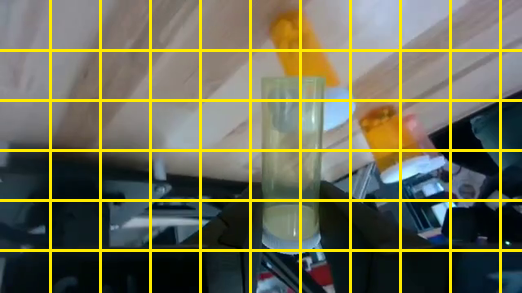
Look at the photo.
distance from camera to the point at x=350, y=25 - 6.0 inches
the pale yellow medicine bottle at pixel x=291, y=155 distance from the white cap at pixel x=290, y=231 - 1.1 inches
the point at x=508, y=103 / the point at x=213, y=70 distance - 15.1 inches
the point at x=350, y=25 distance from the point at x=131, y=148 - 6.9 inches
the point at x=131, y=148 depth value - 7.9 inches
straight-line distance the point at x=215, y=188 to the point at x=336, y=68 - 7.3 inches
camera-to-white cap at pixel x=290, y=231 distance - 3.8 inches
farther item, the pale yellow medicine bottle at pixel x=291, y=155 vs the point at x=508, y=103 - the point at x=508, y=103
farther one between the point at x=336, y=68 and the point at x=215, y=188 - the point at x=215, y=188
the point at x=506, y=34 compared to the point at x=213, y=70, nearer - the point at x=213, y=70
